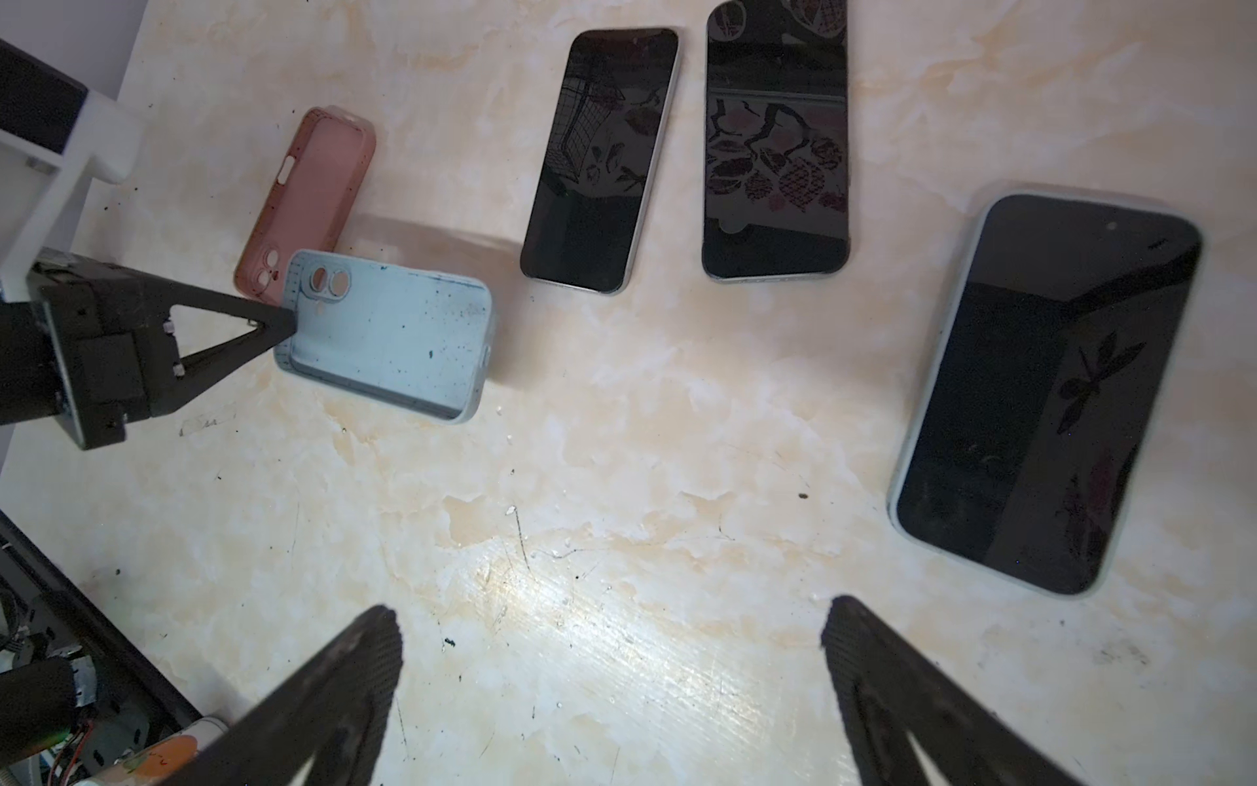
Q: Estimate the phone case near <395, 329>'s real width, not how big it looks in the image. Use cm. Tell me briefly.
A: About 7.3 centimetres.
Q: What depth does the camera see the phone case near <395, 329> at in cm? Tell me briefly.
A: It's about 25.5 centimetres away.
